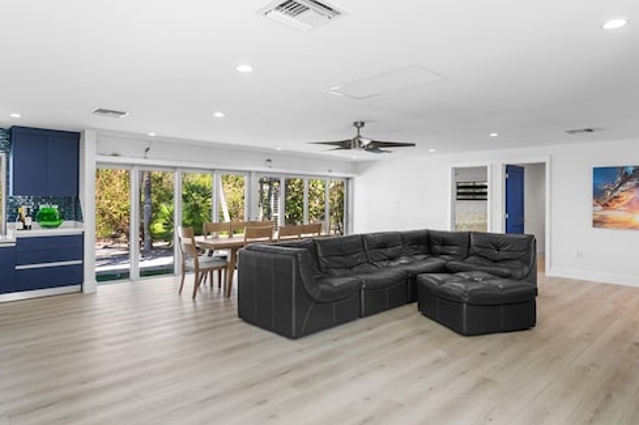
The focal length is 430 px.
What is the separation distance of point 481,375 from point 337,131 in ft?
12.4

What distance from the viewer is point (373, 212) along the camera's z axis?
1058 centimetres

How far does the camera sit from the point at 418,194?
31.3ft

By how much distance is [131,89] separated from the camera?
3.84 meters

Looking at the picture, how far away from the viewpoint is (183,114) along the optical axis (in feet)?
16.3

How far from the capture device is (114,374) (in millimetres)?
3326

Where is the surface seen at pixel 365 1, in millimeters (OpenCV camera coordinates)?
(225, -1035, 2054)

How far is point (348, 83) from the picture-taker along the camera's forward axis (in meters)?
3.50

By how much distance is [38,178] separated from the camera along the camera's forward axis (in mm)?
5932

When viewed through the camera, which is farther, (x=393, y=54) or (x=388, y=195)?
(x=388, y=195)

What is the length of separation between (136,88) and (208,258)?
2.98 meters

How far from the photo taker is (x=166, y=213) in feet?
24.5

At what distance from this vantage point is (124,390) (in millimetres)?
3069

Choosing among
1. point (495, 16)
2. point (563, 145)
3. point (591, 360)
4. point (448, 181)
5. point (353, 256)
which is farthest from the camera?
point (448, 181)

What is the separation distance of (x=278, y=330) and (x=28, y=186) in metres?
4.21

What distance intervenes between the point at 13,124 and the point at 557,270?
28.6 feet

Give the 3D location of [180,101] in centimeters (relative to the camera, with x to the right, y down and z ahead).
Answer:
(-140, -113, 430)

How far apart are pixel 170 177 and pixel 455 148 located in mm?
5166

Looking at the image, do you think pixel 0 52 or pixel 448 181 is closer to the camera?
pixel 0 52

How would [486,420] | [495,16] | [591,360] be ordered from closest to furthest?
[495,16] < [486,420] < [591,360]

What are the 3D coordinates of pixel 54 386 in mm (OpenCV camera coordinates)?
(-1902, 1243, 3119)

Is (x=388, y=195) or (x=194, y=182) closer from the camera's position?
(x=194, y=182)

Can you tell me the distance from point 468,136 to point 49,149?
20.0 feet
